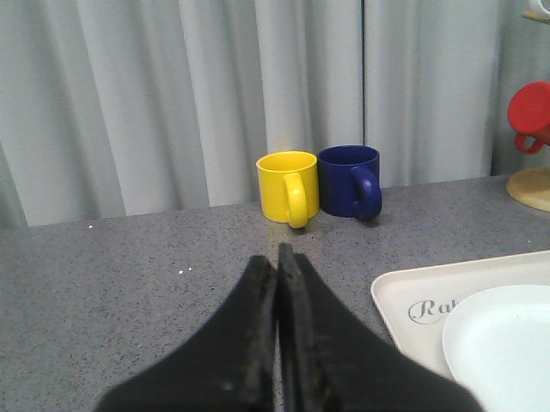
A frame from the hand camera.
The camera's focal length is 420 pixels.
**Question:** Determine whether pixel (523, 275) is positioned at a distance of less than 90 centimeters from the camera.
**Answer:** Yes

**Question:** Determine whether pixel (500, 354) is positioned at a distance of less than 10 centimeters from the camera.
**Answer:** No

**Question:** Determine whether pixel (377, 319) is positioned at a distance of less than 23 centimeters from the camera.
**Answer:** No

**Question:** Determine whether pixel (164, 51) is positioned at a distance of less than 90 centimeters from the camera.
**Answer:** Yes

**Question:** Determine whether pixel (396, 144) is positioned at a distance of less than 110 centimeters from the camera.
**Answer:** Yes

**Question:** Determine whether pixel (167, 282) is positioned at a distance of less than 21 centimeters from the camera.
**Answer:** No

